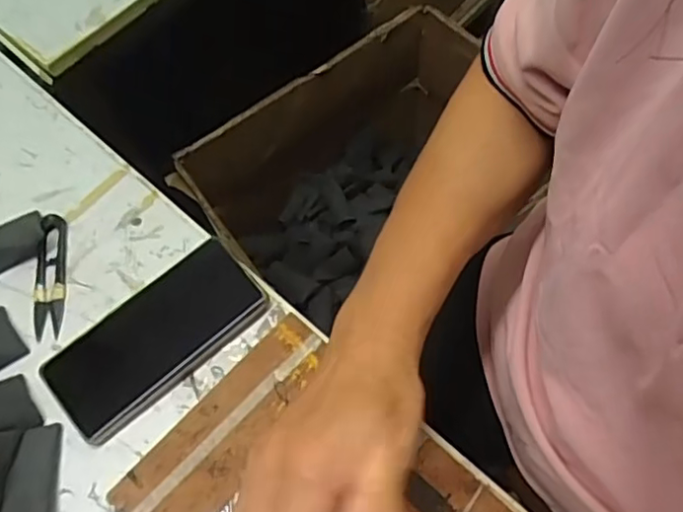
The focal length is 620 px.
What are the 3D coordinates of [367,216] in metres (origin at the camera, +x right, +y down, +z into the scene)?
(0.046, -0.065, 1.020)

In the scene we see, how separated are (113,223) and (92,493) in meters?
0.207

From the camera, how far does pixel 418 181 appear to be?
1.168ft

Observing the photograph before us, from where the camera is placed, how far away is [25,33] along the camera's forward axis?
60.8 cm

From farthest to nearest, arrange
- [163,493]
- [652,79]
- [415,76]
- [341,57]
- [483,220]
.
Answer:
[415,76] > [341,57] > [163,493] > [483,220] > [652,79]

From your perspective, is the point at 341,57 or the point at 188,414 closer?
the point at 188,414

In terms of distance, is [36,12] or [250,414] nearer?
[250,414]

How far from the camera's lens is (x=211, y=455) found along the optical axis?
446 millimetres

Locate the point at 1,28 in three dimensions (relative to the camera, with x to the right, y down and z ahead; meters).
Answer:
(-0.314, -0.213, 0.611)

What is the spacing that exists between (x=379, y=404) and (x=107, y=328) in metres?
0.297

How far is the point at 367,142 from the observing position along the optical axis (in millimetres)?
1112

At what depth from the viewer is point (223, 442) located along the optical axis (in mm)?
449

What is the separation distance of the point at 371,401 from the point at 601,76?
0.178m

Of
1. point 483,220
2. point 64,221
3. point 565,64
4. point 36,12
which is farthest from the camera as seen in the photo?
point 36,12

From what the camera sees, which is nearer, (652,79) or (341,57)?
(652,79)

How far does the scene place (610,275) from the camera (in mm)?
298

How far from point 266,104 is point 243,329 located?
0.470 m

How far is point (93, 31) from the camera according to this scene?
599 mm

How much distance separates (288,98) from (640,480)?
697mm

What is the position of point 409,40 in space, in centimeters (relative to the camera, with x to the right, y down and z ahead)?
(10.3, -32.1, 92.0)

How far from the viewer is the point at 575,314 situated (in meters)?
0.336

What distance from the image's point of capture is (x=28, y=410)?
470 mm

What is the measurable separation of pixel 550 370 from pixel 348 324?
150 mm
